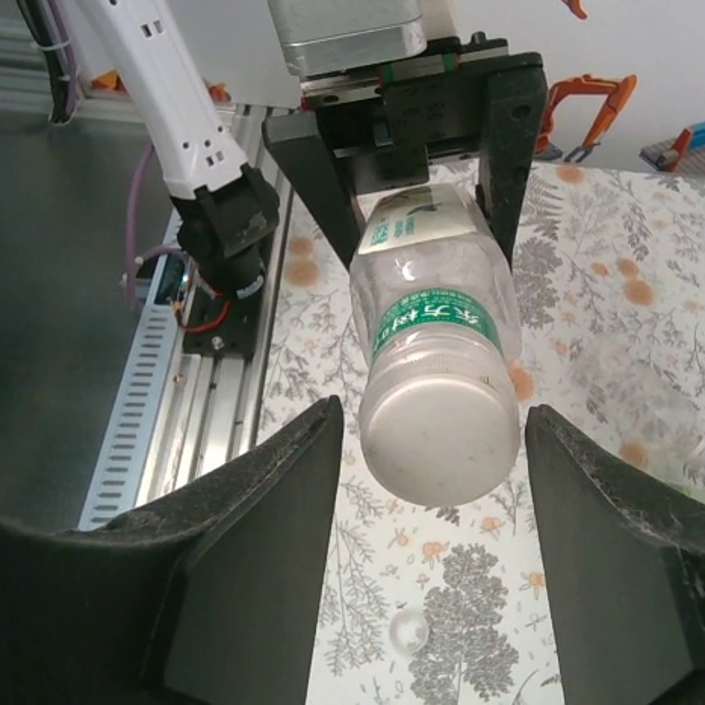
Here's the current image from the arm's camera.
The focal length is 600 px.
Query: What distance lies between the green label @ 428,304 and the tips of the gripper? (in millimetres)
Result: Approx. 40 mm
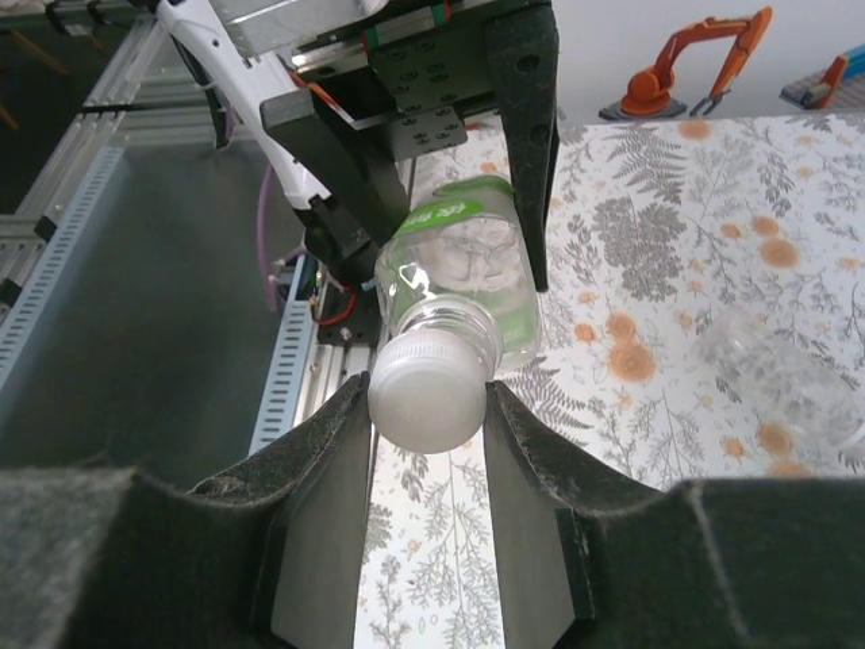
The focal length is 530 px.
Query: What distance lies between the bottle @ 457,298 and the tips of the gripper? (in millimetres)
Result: Approx. 37 mm
